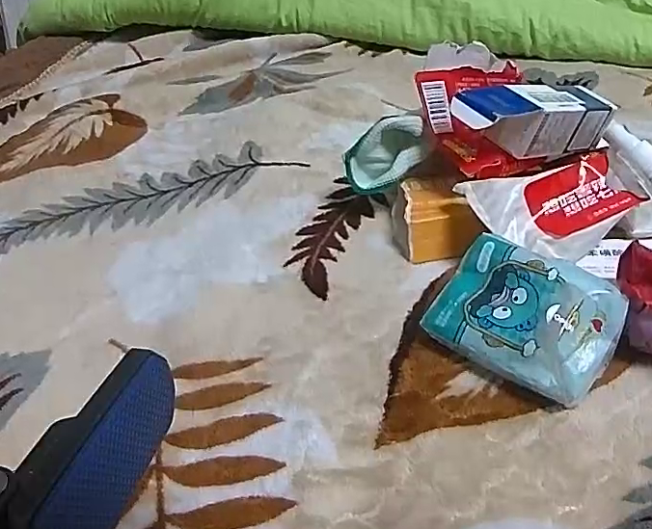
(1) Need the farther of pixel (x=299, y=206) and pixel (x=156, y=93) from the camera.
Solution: Pixel (x=156, y=93) is more distant.
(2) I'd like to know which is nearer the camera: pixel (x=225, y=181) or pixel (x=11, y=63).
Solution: It looks like pixel (x=225, y=181) is nearer.
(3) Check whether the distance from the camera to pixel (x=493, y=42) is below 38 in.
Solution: yes
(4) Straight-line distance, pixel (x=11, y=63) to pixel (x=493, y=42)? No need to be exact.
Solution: Roughly 22 in.
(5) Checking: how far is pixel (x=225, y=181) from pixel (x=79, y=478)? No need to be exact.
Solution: Somewhere around 12 in.
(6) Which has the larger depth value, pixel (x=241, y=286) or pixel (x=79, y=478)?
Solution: I think pixel (x=241, y=286).
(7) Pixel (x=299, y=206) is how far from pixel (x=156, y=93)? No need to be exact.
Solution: roughly 9 in
